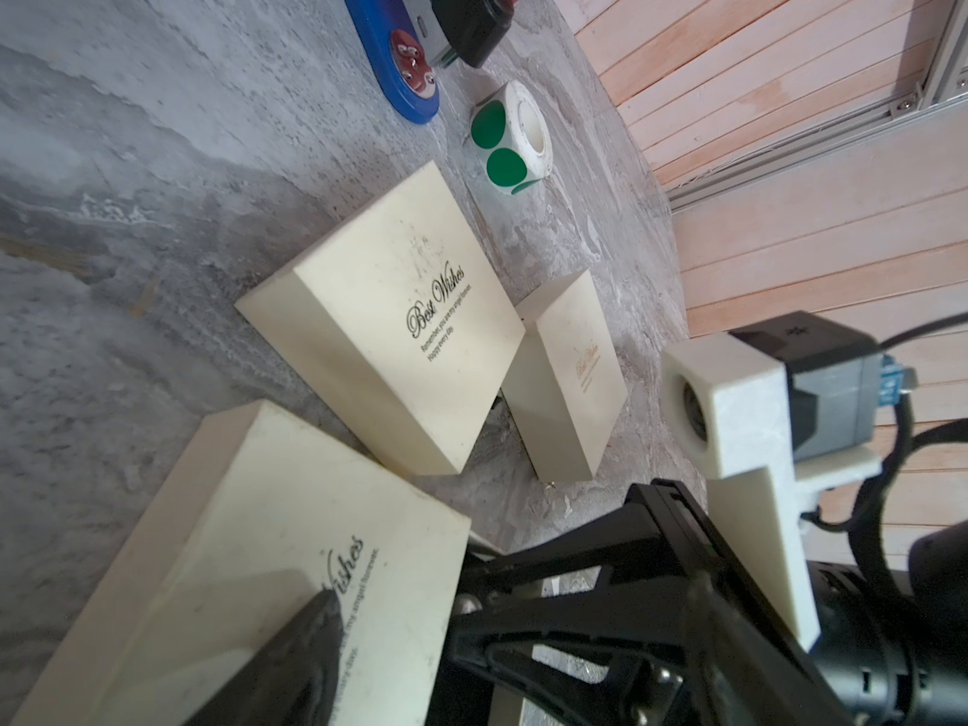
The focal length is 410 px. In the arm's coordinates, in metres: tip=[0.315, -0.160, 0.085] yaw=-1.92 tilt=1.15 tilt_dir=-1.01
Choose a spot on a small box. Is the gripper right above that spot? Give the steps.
Small box: pixel (564, 389)
Going straight down, the gripper lands at: (407, 588)
Gap right in the image: about 0.095 m
Gap up in the image: about 0.078 m
Image right, in the arm's axes = (cos(yaw), sin(yaw)) = (cos(-1.92), sin(-1.92)) = (-0.342, -0.940)
Image up, in the arm's axes = (-sin(yaw), cos(yaw)) = (0.940, -0.342)
Move = gap right * image right + gap up * image up = 0.095 * (-0.342, -0.940) + 0.078 * (0.940, -0.342) = (0.041, -0.116) m
Goal = tip + move = (0.315, -0.160) + (0.041, -0.116) = (0.356, -0.276) m
Distance to move = sqrt(0.041^2 + (-0.116)^2) = 0.123 m
Lined up (within 0.02 m)? 0.123 >= 0.02, so no
